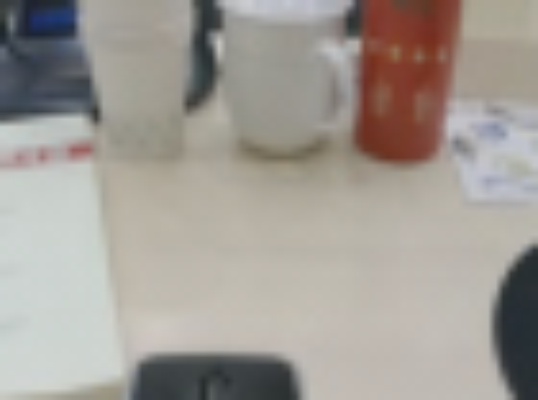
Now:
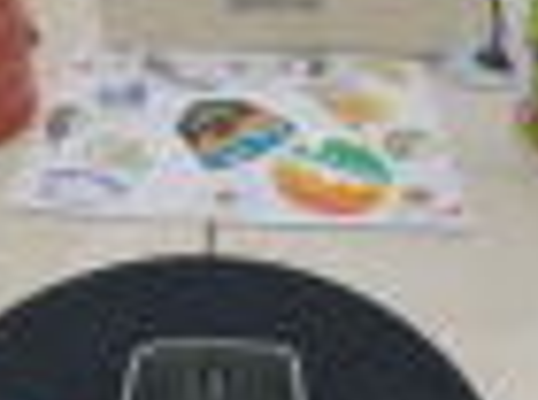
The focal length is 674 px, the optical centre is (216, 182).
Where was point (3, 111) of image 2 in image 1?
[436, 136]
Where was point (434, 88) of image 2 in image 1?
out of view
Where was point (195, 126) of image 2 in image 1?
out of view
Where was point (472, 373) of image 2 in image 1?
out of view
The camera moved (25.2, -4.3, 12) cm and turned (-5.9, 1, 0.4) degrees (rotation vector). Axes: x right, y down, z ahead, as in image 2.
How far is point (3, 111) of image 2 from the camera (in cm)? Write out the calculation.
In image 1: (436, 136)
Lens distortion: too large to triangulate
Depth by eye: about 32.8 cm
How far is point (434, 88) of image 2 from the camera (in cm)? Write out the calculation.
In image 1: out of view, so can't triangulate
Depth by eye: about 37.4 cm
